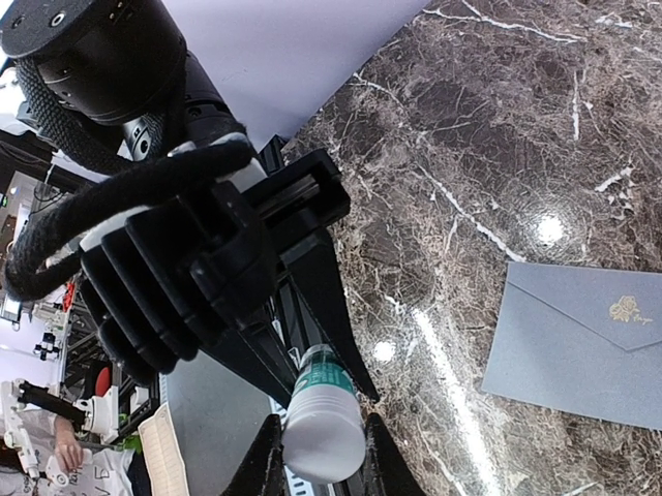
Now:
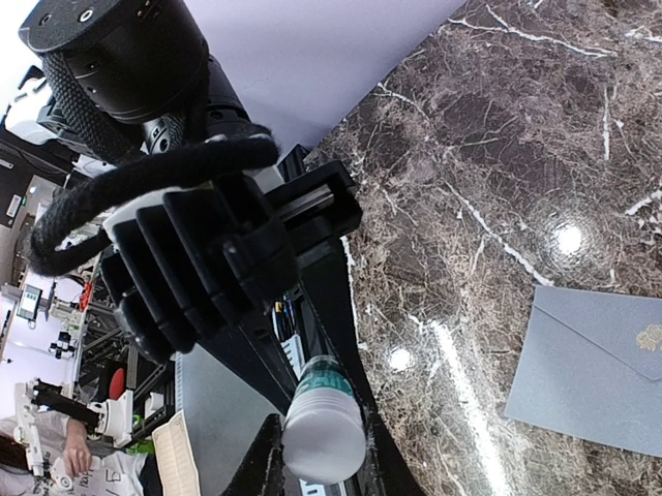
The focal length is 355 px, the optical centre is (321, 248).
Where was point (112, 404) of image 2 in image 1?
[97, 401]
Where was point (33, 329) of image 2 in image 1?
[17, 331]
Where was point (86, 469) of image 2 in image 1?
[77, 465]
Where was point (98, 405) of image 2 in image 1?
[84, 403]
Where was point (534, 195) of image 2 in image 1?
[505, 176]
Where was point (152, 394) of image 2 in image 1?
[137, 388]
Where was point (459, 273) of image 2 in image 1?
[433, 253]
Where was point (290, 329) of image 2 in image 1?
[271, 315]
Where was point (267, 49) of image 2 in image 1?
[244, 41]
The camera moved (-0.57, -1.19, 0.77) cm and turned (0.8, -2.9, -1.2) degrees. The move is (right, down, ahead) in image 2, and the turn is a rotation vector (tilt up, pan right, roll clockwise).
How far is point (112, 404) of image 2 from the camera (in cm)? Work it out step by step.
In image 1: (97, 401)
Lens distortion: too large to triangulate
Depth by eye ≈ 80.7 cm
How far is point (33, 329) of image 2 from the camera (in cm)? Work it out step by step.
In image 1: (17, 331)
Lens distortion: too large to triangulate
Depth by eye ≈ 256.0 cm
